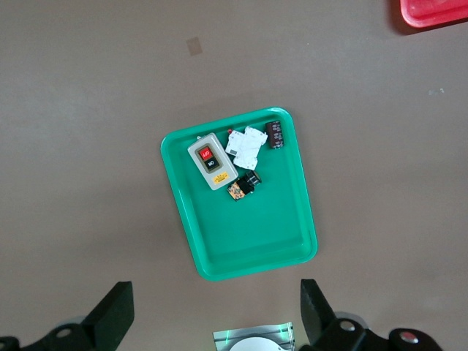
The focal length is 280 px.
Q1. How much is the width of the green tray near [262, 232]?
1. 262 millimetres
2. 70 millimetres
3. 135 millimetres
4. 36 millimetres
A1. 1.

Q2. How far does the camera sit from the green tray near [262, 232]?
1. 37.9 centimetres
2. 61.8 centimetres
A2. 2.

